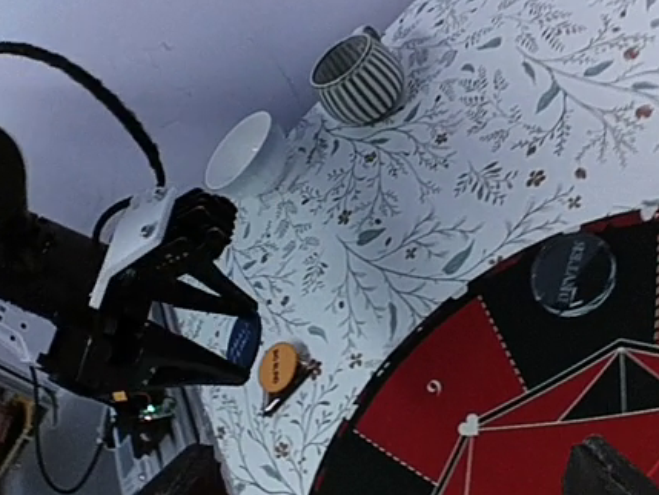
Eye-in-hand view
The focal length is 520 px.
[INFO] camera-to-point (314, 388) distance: 444 millimetres
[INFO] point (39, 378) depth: 795 millimetres
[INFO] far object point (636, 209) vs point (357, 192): point (357, 192)
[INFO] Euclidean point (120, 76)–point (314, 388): 491 millimetres
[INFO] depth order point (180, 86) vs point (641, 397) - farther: point (180, 86)
